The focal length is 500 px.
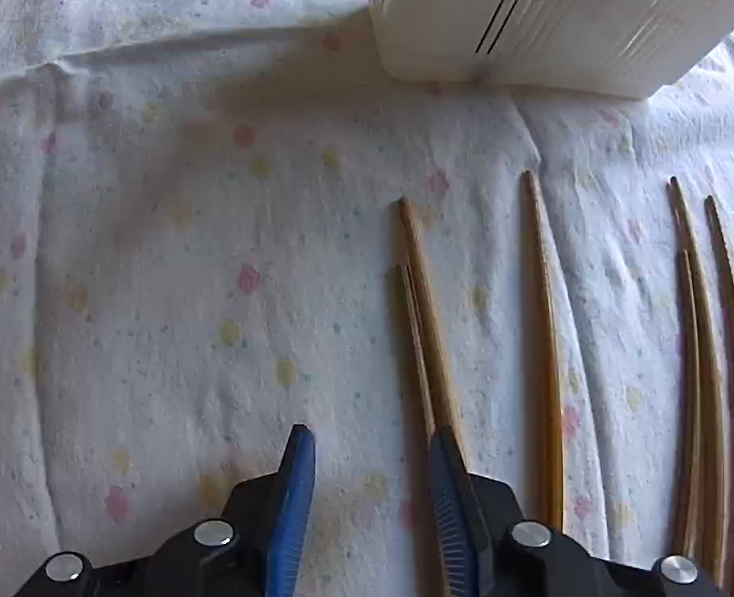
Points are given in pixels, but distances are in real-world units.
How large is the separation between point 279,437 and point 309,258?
0.177ft

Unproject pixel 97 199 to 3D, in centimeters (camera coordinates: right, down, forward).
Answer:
(-8.9, -3.4, 14.5)

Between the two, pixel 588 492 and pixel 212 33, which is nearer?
pixel 588 492

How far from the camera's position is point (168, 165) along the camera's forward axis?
0.151m

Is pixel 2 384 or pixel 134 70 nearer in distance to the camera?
pixel 2 384

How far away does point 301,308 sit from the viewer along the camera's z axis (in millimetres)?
146

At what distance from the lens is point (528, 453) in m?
0.145

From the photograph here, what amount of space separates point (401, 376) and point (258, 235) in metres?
0.061

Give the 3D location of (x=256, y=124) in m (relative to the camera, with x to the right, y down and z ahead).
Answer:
(-0.037, -0.059, 0.158)

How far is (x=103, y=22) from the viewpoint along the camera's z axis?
16.3 centimetres

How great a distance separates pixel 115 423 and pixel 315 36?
0.153 meters

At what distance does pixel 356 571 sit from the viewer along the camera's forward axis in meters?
0.130

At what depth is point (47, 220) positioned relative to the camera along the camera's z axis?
5.54 inches

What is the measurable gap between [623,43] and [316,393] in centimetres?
16.3

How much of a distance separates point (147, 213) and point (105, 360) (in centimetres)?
4.8

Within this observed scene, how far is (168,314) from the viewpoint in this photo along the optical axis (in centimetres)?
14.0

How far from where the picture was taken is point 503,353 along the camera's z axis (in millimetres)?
152

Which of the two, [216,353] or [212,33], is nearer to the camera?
[216,353]

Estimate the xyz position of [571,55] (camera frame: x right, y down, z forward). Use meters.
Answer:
(0.075, -0.091, 0.157)

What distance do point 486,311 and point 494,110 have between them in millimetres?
78

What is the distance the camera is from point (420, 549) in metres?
0.134
